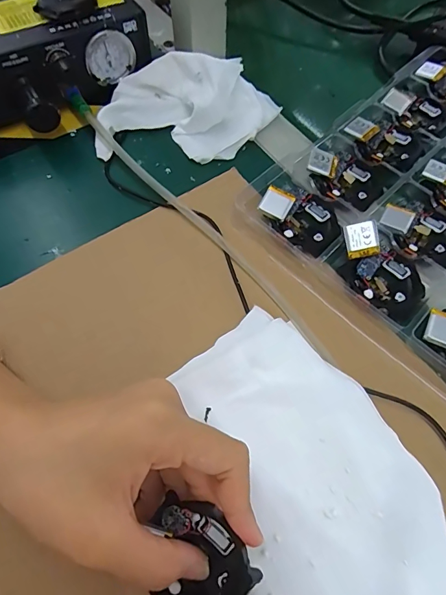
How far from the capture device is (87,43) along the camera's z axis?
1.059ft

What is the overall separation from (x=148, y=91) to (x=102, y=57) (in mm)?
45

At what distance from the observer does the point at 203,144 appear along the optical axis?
1.096ft

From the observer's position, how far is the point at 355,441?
0.217 metres

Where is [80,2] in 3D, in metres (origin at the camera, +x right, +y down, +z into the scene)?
(-0.115, -0.237, 0.314)

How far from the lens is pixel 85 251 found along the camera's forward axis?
0.928 feet

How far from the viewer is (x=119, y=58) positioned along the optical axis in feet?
1.138

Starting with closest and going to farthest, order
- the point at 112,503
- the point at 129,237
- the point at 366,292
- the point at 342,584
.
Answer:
the point at 112,503 < the point at 342,584 < the point at 366,292 < the point at 129,237

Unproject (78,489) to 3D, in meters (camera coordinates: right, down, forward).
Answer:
(-0.056, 0.075, 0.151)

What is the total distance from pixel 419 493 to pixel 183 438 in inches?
5.31

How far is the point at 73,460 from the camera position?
0.507ft

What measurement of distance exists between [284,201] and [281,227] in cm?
1.9

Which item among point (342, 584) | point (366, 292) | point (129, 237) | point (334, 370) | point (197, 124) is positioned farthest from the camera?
point (197, 124)

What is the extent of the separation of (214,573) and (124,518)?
0.181 feet

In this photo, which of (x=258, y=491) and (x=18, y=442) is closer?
(x=18, y=442)

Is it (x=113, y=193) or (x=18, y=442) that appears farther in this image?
(x=113, y=193)

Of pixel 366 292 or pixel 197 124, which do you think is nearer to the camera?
pixel 366 292

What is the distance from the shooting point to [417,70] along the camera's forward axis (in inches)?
14.83

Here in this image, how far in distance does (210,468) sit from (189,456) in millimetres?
11

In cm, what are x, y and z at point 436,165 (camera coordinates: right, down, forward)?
(17.2, -10.6, 31.4)

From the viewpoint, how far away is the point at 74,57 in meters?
0.323

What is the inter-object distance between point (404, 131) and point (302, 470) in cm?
29.6

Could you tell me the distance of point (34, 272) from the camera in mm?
272
